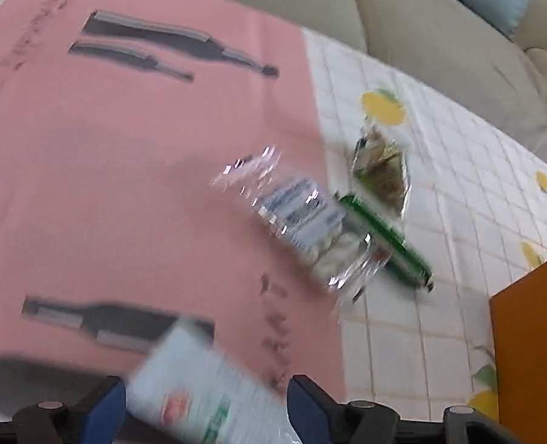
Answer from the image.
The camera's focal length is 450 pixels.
### What's the distance to the spot at pixel (x=364, y=19) from the camera position, in inches?
Roughly 24.9 inches.

### Distance from the spot at pixel (x=163, y=187) to the spot at pixel (x=364, y=19), in inches?
Around 20.0 inches.

### How far is the spot at pixel (x=253, y=347) away from the spot at pixel (x=128, y=347), in inches?
Around 2.7 inches, point to point.

